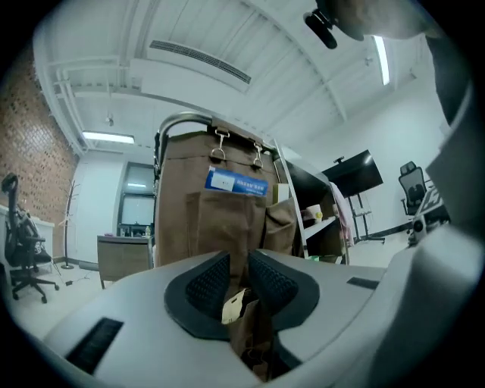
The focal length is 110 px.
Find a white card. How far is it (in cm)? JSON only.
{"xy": [223, 182], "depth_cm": 17.5}
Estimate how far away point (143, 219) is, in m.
2.312
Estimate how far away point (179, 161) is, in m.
0.202
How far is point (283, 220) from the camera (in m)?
0.195
